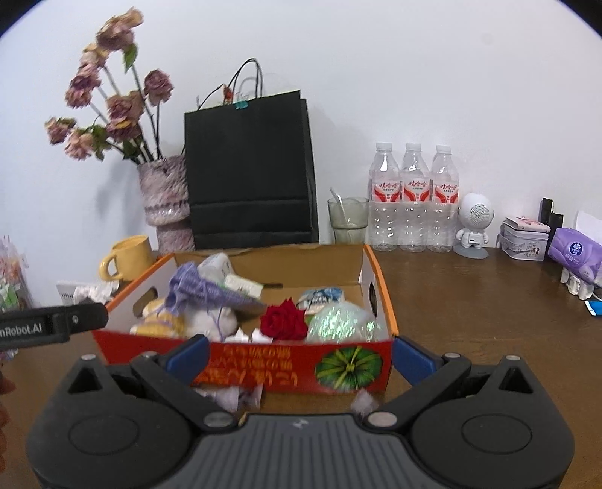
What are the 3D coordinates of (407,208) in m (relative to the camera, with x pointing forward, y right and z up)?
(0.522, 0.210, 0.126)

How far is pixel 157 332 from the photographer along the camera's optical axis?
269mm

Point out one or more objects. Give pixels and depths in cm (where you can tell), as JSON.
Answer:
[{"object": "purple tissue pack", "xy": [573, 252]}, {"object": "cardboard box", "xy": [380, 286], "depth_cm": 29.3}, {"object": "purple knit pouch", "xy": [196, 290], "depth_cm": 28.7}, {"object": "shiny clear bag", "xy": [338, 319]}, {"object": "glass", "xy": [348, 220]}]

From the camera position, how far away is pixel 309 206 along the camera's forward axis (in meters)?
0.493

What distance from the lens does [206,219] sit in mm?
544

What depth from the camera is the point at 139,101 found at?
15.52 inches

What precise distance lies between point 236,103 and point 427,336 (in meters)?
0.505

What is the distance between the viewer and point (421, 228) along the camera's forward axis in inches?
21.12

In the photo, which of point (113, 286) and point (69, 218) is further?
point (69, 218)

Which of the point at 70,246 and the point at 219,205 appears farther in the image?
the point at 70,246

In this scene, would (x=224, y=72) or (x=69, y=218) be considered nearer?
(x=224, y=72)

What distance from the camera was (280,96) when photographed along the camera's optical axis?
422mm

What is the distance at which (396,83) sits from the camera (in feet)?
1.510

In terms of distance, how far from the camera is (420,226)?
53.4 cm

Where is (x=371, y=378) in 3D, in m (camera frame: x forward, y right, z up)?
(0.233, 0.062, -0.095)

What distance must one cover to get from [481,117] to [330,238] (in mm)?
455

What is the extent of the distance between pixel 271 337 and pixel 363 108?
0.485 m

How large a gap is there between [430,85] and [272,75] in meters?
0.340
